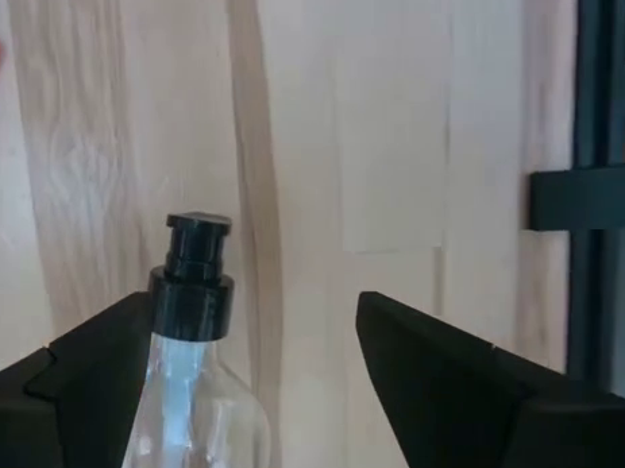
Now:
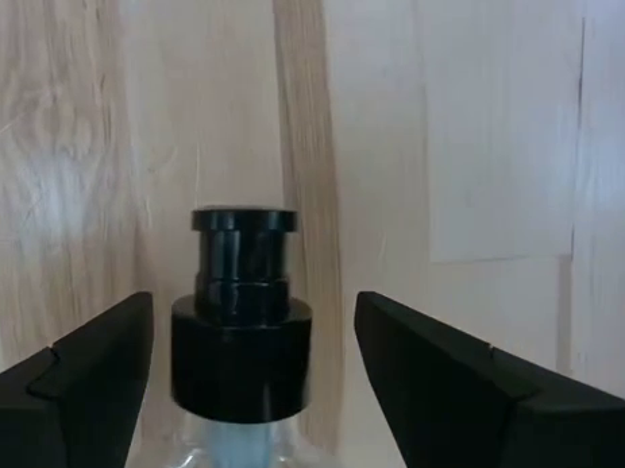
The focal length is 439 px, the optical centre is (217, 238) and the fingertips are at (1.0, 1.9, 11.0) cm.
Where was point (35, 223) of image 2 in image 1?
[72, 225]
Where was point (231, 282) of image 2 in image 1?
[186, 260]
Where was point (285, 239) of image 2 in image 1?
[222, 237]
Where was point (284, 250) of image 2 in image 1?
[221, 244]
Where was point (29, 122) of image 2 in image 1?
[67, 159]
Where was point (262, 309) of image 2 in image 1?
[204, 278]
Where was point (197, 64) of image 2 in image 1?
[181, 120]
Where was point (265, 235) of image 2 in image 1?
[210, 234]
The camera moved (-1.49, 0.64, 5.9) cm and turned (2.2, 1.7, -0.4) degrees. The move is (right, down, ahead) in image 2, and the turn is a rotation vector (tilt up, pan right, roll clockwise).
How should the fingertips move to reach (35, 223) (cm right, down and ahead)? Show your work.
Same point in image 1: (72, 225)
Lens distortion: small
With the camera's turn undone = (72, 225) rotated by (-2.2, -1.7, 0.4) degrees = (58, 241)
Parallax in x = 58 − 35 = 23 px
Pixels from centre = 58 − 217 = -159 px
Depth = (focal length × move right − pixels from centre × move ahead) ÷ parallax = (439 × (-1.49) − (-159) × 5.9) ÷ 23 = (-654.11 − (-938.1)) ÷ 23 = 283.99 ÷ 23 = 12.3 cm
Right of the camera = (x − centre x) × depth ÷ focal length = (35 − 217) × 12.3 ÷ 439 = -5.1 cm
Down from the camera = (y − centre y) × depth ÷ focal length = (223 − 238) × 12.3 ÷ 439 = -0.4 cm
From the fingertips = (right, down, depth) − fingertips = (-5.1, -0.4, 12.3) − (1.0, 1.9, 11.0) = (-6.1, -2.3, 1.3) cm
Would closing now pinch that exact spot? no
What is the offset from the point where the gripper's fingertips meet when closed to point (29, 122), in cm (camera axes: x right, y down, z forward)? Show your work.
Same point in image 1: (67, 159)
Lens distortion: small
With the camera's turn undone = (67, 159) rotated by (-2.2, -1.7, 0.4) degrees = (54, 174)
Parallax in y = 174 − 122 = 52 px
Pixels from centre = 174 − 238 = -64 px
Depth = (focal length × move down − pixels from centre × move ahead) ÷ parallax = (439 × 0.64 − (-64) × 5.9) ÷ 52 = (280.96 − (-377.6)) ÷ 52 = 658.56 ÷ 52 = 12.7 cm
Right of the camera = (x − centre x) × depth ÷ focal length = (29 − 217) × 12.7 ÷ 439 = -5.4 cm
Down from the camera = (y − centre y) × depth ÷ focal length = (122 − 238) × 12.7 ÷ 439 = -3.4 cm
From the fingertips = (right, down, depth) − fingertips = (-5.4, -3.4, 12.7) − (1.0, 1.9, 11.0) = (-6.4, -5.3, 1.7) cm
Would closing now pinch that exact spot? no
